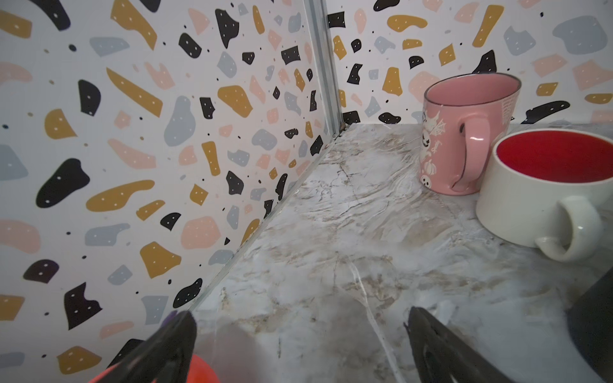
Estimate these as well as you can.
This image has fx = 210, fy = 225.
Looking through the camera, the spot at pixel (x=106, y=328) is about 10.4 in away.
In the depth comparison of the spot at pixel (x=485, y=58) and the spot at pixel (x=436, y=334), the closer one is the spot at pixel (x=436, y=334).
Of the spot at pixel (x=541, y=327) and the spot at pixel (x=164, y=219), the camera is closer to the spot at pixel (x=541, y=327).
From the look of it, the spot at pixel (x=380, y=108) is 19.6 in from the camera.
